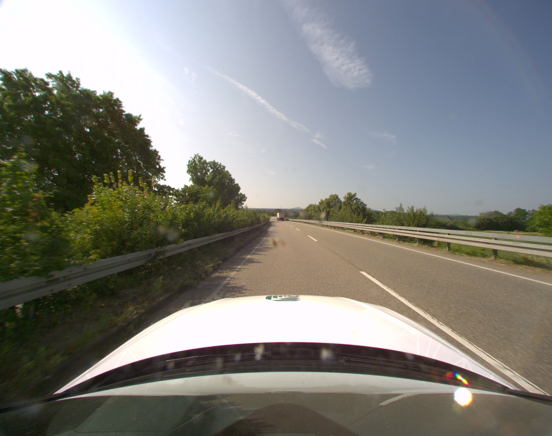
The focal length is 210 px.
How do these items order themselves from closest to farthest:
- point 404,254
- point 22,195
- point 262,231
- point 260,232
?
point 22,195, point 404,254, point 260,232, point 262,231

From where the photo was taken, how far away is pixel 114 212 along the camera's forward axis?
13.4 ft

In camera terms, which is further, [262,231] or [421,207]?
[262,231]

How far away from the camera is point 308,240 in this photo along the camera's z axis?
13.9 meters

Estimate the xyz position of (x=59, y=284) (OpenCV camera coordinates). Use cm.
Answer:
(-304, 92, 284)

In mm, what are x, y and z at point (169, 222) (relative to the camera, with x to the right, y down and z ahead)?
(-2571, 129, 4808)

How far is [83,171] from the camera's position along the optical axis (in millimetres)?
17607

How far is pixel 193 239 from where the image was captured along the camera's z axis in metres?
7.02

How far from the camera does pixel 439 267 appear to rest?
19.6 feet

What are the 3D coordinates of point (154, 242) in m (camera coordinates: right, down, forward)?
(-2.94, 0.59, 4.84)

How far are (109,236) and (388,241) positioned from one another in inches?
495

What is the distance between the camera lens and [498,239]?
273 inches

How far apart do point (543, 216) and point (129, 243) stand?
1844cm

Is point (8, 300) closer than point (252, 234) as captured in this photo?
Yes

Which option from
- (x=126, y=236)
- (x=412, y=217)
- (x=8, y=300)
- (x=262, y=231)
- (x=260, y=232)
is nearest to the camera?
(x=8, y=300)

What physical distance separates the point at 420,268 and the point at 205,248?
24.0ft

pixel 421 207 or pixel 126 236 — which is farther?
pixel 421 207

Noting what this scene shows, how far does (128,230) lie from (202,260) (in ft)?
7.84

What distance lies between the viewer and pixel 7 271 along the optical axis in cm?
219

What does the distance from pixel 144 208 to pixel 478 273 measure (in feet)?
28.2

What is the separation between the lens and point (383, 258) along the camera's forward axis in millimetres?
7268

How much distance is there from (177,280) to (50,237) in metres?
2.40

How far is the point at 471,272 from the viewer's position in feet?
17.8
